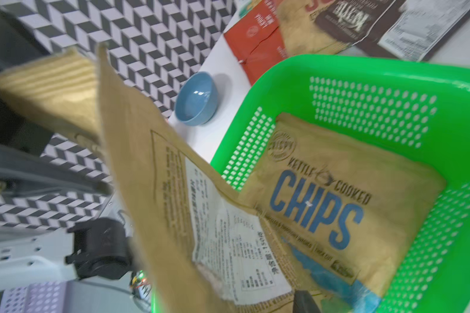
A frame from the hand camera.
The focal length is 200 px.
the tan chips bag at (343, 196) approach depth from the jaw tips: 5.5 inches
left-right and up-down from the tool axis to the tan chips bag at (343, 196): 4.1 inches right / 1.0 inches down
